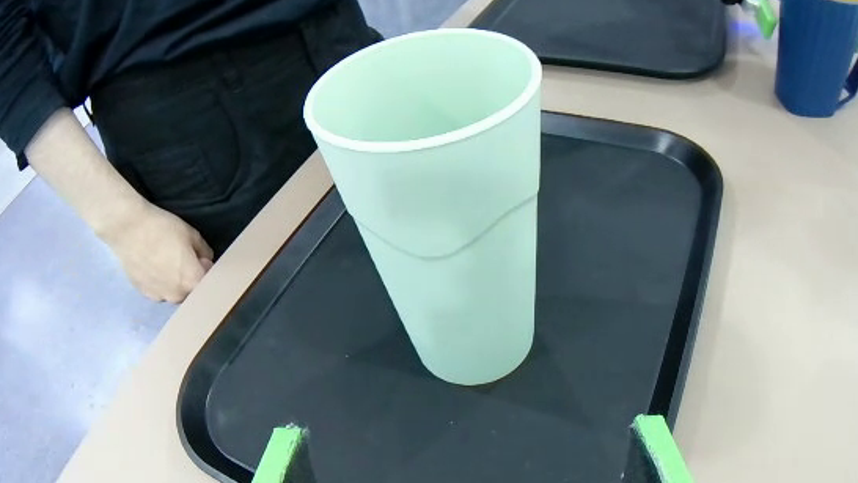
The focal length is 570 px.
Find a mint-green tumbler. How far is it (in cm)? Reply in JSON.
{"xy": [465, 167], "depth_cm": 18.0}
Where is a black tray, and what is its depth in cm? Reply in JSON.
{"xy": [616, 13], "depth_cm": 57.2}
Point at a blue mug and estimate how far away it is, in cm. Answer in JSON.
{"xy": [822, 16], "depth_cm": 35.3}
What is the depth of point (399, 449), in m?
0.278
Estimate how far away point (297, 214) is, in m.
0.412
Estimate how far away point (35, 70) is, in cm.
36.0
